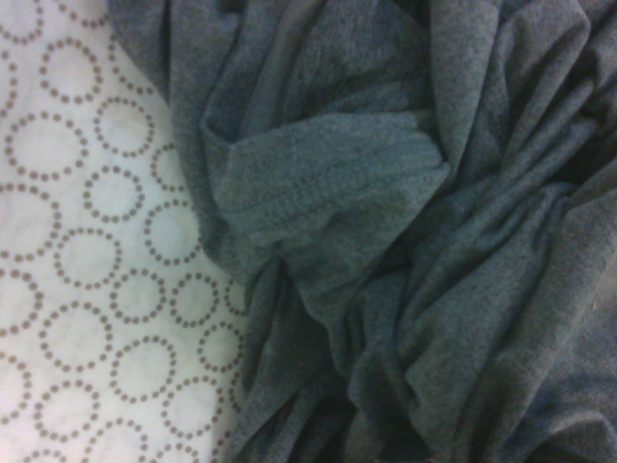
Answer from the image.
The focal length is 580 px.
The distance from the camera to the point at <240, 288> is 15.1 cm.
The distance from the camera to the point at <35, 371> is 13.0 cm.
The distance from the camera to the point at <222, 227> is 13.9 cm.
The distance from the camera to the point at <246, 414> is 14.8 cm.
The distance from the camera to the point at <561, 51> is 14.7 cm.
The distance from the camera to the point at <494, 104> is 14.6 cm.
